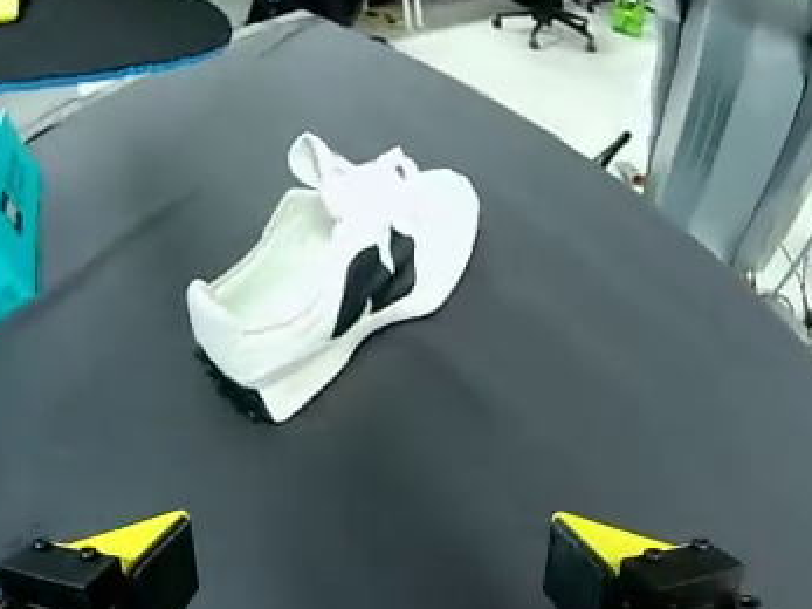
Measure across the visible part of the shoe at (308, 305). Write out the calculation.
Physical span ≈ 24.9 cm
Opposite edges: (236, 404), (413, 162)
Span in the image = √((413 − 236)² + (404 − 162)²) = 300 px
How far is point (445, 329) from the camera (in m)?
0.408
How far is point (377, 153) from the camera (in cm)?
57.2
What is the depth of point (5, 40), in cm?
13.7
